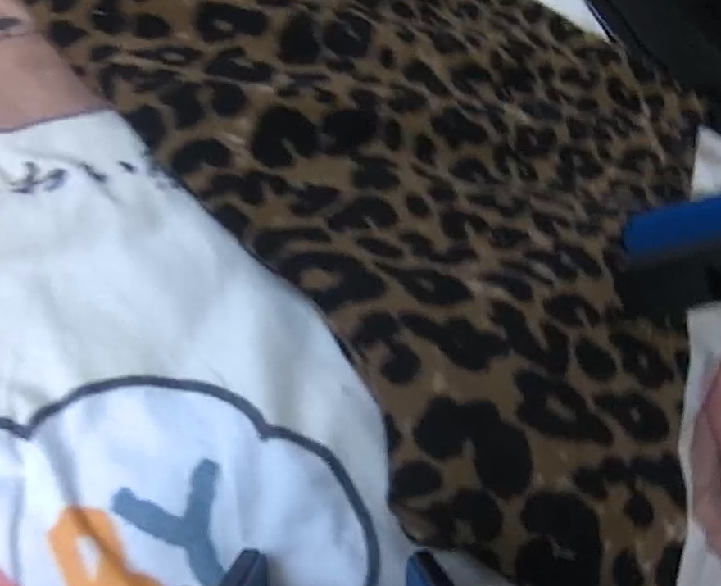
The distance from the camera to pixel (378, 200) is 22 cm.
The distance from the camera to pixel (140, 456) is 15 cm.
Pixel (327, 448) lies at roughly 17 cm from the camera.
